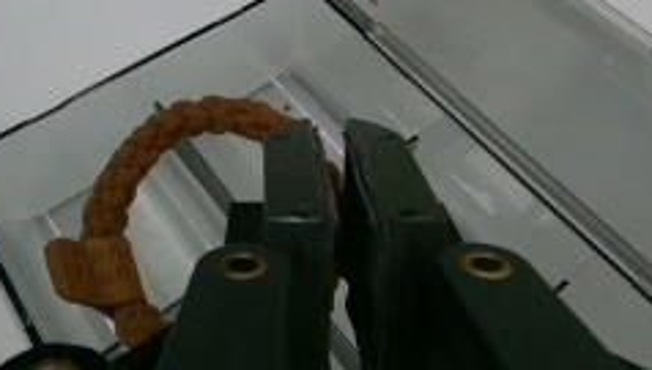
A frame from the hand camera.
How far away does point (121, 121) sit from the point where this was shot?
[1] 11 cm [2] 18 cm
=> [2]
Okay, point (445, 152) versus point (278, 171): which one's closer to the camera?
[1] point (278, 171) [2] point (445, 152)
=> [1]
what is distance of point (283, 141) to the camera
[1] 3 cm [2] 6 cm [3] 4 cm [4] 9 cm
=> [4]
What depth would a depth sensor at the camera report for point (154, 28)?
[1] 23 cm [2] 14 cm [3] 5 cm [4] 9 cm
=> [1]
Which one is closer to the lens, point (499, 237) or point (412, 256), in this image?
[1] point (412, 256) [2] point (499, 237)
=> [1]
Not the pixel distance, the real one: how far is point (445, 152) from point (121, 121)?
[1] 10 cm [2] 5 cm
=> [1]
